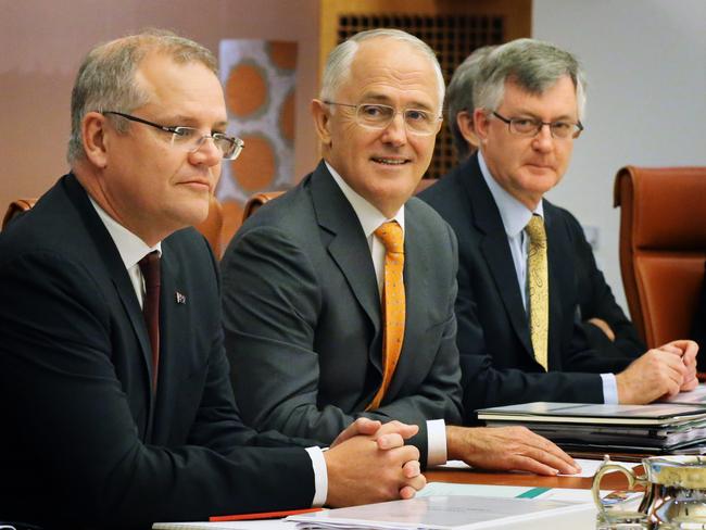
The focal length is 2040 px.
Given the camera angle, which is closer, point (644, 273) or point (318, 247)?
point (318, 247)

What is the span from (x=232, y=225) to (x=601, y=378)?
3837 millimetres

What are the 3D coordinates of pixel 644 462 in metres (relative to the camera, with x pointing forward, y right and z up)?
(2.14, 0.31, -0.21)

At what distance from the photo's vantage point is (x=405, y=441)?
138 inches

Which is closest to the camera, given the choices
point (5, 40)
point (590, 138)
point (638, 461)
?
point (638, 461)

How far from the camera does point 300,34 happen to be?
8.69m

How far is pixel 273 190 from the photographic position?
8408mm

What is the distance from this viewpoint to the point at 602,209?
9459 mm

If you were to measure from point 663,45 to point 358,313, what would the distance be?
5654 mm

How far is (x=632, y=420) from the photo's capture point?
3660mm

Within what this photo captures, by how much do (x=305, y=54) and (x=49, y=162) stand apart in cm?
248

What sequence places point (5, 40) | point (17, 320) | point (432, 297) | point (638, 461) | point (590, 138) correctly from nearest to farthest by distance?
point (17, 320)
point (638, 461)
point (432, 297)
point (5, 40)
point (590, 138)

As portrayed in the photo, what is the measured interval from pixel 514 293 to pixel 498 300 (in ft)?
0.19

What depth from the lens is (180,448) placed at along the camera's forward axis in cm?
290

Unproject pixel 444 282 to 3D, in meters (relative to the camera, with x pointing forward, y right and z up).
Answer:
(4.35, 0.20, -0.04)

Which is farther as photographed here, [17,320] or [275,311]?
[275,311]

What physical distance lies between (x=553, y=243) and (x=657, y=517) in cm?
344

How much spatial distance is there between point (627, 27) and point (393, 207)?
17.6 ft

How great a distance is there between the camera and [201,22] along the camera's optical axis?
25.6 ft

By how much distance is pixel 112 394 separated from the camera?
2778 millimetres

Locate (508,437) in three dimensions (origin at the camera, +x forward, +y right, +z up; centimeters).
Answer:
(353, 27, -30)

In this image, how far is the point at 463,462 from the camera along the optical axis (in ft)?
12.0
